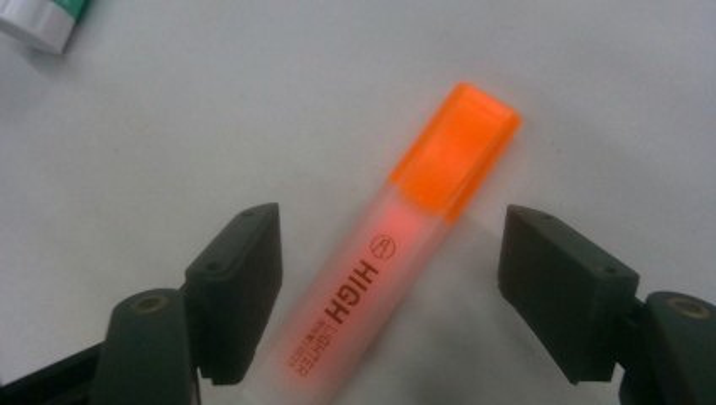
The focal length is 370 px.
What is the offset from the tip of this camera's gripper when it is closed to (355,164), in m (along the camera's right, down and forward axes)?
(-0.010, -0.020, 0.015)

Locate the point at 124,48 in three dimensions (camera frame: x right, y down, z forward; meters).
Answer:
(-0.094, -0.062, 0.147)

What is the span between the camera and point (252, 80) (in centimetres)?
13.7

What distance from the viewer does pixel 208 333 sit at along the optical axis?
6.5 cm

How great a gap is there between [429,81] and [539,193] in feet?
0.173

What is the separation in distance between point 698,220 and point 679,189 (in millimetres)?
10

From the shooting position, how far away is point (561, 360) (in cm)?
7.3

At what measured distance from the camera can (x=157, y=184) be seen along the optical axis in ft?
0.444

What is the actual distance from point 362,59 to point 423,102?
2.8cm

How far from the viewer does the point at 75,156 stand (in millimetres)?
141

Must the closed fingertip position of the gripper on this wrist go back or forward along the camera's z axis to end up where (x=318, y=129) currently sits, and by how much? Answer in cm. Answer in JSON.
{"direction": "forward", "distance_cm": 1.9}

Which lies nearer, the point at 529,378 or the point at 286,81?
the point at 529,378

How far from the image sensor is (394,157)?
126 mm

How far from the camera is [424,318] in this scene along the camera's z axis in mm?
117

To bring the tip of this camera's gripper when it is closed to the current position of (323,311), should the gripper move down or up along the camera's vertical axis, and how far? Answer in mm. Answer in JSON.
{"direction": "down", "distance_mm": 25}

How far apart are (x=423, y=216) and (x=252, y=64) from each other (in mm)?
87

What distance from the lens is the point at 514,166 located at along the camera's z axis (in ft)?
0.397

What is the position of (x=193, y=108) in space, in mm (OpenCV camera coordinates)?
(-62, -36, 139)

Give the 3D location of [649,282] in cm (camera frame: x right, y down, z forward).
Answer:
(8.9, 2.4, 11.1)

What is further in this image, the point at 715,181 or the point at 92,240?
the point at 92,240

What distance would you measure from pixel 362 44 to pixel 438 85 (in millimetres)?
32

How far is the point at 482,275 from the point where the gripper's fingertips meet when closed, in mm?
35

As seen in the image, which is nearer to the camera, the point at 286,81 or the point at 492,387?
the point at 492,387

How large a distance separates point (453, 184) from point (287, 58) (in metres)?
0.078

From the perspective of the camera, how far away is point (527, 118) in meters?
0.123
